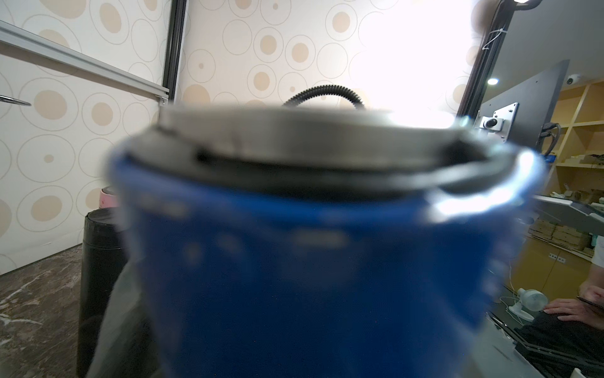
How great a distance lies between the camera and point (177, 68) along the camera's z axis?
0.75 metres

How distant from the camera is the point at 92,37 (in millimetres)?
498

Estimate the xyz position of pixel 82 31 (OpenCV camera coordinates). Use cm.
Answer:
(-49.2, -33.2, 47.6)

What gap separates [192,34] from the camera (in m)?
0.73

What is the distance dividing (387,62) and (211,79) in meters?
0.61

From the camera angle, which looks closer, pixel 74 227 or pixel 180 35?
pixel 74 227

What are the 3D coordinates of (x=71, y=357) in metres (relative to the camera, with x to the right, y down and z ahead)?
(-0.345, 0.238, 0.317)

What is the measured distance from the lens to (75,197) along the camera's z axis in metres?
0.55

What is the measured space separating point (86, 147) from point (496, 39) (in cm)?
121.0

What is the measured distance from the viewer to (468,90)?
27.08 inches

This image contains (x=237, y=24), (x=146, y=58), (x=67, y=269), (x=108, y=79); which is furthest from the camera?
(x=237, y=24)

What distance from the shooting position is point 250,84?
2.442ft

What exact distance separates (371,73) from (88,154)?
0.86 m

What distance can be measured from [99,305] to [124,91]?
0.58 meters

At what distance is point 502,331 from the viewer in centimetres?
65.0

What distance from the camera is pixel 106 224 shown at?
0.852 feet

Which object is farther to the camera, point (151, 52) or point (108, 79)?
point (151, 52)

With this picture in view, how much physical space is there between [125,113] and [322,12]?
68.4cm

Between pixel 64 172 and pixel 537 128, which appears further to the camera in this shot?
pixel 537 128

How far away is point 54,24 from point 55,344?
0.56 metres

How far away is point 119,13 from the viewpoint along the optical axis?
21.40 inches

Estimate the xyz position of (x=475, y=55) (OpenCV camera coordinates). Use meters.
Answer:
(0.567, -0.401, 0.676)

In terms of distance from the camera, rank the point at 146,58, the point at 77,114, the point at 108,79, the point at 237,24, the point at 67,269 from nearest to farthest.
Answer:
the point at 67,269 → the point at 77,114 → the point at 108,79 → the point at 146,58 → the point at 237,24
